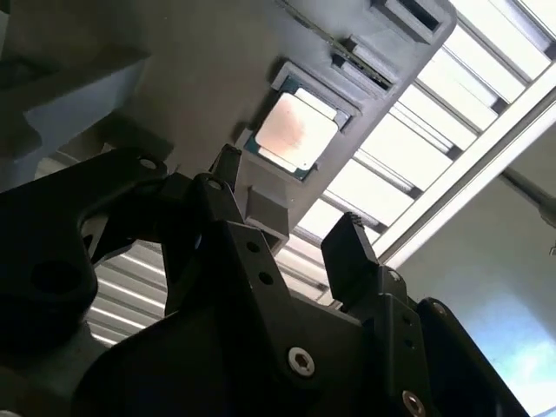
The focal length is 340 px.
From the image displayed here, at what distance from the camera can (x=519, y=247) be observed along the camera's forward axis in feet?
4.495

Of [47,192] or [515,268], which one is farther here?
[515,268]

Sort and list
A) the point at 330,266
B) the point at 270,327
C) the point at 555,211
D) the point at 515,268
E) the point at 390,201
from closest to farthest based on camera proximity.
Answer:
the point at 270,327
the point at 330,266
the point at 390,201
the point at 555,211
the point at 515,268

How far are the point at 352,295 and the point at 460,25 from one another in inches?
7.18

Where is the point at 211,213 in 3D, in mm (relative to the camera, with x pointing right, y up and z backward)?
(-18, -1, -95)

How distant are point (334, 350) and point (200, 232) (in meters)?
0.047

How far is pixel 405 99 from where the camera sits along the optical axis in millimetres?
227

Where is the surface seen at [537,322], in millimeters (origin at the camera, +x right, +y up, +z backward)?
(1249, -552, -1633)

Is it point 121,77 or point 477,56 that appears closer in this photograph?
point 121,77

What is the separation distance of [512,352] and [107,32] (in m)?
2.204

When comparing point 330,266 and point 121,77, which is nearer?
point 330,266

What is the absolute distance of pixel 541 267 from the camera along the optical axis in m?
1.434

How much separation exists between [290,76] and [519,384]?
2.420 m

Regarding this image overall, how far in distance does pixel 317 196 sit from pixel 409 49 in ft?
0.369

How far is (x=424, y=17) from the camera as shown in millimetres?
178

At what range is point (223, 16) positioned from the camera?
0.194m

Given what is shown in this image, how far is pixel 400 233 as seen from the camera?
0.284 metres

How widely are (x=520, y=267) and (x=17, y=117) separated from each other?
5.738 feet

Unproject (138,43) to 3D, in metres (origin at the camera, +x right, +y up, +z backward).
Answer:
(-0.082, 0.097, -0.200)

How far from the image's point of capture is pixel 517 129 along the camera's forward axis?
23.8 centimetres

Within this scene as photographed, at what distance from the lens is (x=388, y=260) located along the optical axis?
0.298m

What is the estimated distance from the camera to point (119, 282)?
1.012 ft

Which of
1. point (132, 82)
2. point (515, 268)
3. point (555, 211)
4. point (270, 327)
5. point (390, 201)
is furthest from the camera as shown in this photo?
point (515, 268)
